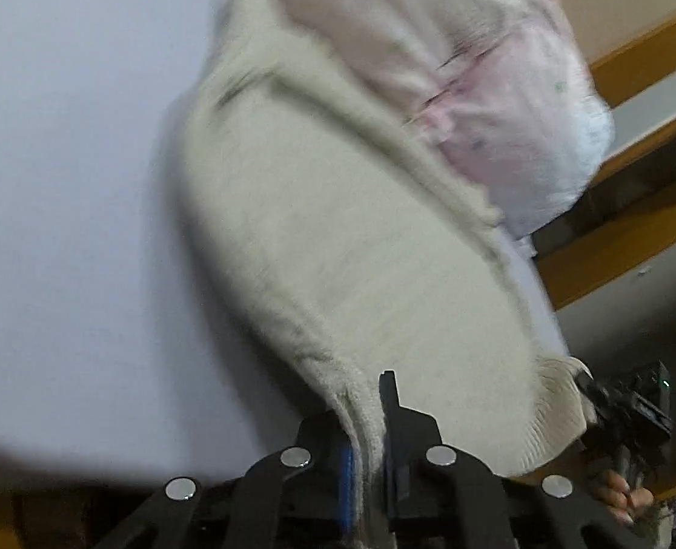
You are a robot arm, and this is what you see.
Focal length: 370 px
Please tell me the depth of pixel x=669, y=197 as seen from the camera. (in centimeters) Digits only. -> 156.1
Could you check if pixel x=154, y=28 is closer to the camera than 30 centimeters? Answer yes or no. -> yes
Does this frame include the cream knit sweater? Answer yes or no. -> yes
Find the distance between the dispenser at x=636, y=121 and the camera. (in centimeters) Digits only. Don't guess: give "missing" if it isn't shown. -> missing
